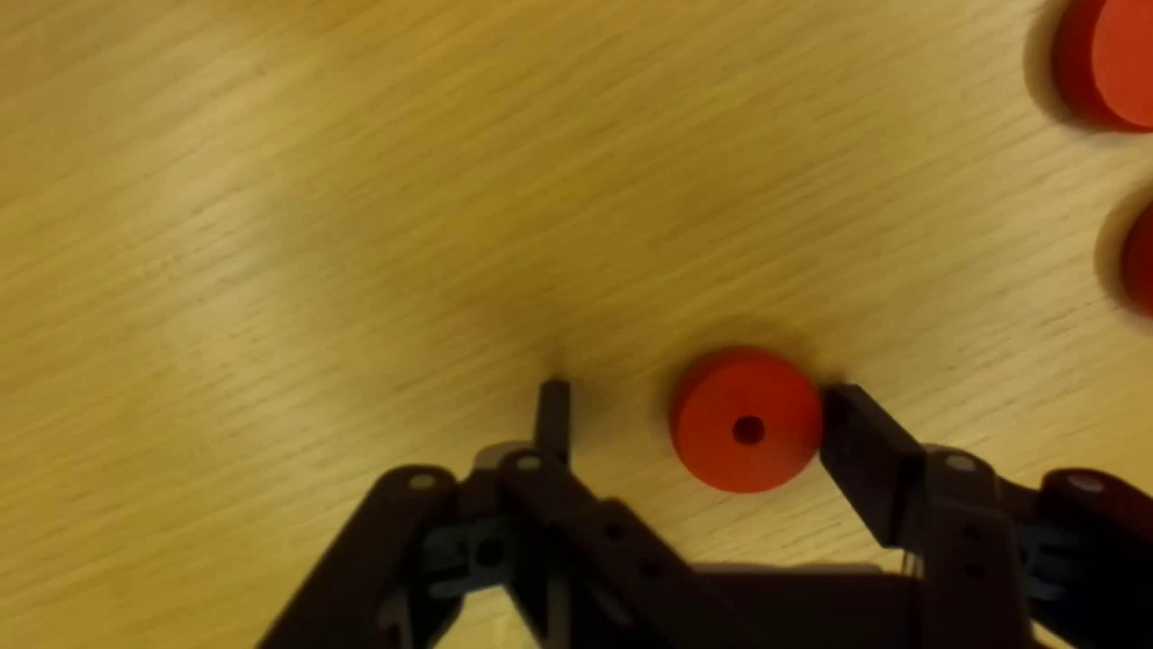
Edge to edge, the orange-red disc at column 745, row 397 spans 3.7 cm.
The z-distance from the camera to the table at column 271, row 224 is 15.1 cm.
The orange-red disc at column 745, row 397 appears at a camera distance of 15.5 cm.
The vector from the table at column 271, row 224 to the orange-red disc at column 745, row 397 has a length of 11.6 cm.
